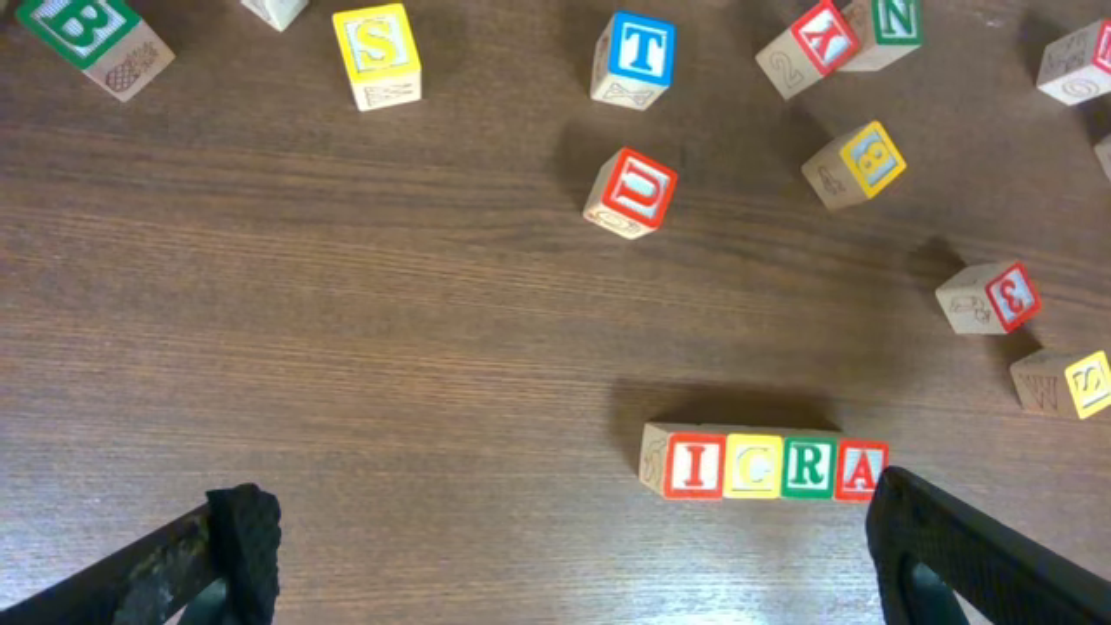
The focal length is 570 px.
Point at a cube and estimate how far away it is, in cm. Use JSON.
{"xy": [372, 28], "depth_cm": 23.4}
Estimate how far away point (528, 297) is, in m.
0.277
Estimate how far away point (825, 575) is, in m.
0.309
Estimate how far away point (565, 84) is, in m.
0.284
